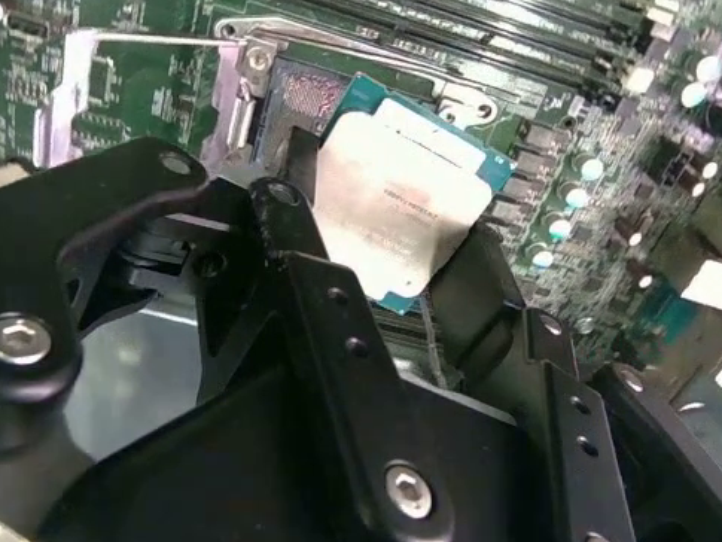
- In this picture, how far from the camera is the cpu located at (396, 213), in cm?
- 14.8 centimeters
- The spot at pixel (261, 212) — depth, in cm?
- 10.9 centimeters
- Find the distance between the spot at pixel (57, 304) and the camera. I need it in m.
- 0.068 meters
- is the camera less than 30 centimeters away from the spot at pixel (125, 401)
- Yep
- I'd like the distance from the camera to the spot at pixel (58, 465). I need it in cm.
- 6.3 centimeters
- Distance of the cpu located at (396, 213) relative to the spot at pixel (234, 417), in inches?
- 3.4 inches
